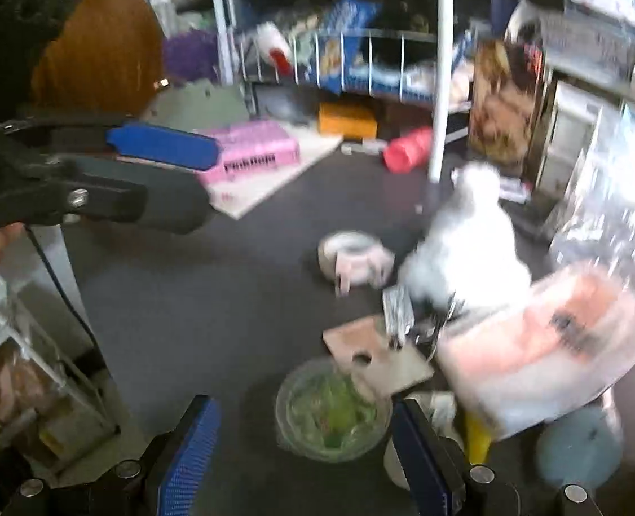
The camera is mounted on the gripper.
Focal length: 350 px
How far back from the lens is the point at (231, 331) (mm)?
Maybe 191 mm.
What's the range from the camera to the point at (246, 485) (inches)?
It's about 4.8 in away.
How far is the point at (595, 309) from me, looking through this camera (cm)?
Estimated at 13.2 cm.
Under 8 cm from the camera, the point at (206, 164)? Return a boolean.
False
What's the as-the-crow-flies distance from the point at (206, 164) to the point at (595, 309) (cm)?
21.4 cm
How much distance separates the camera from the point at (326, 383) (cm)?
13.9 cm.
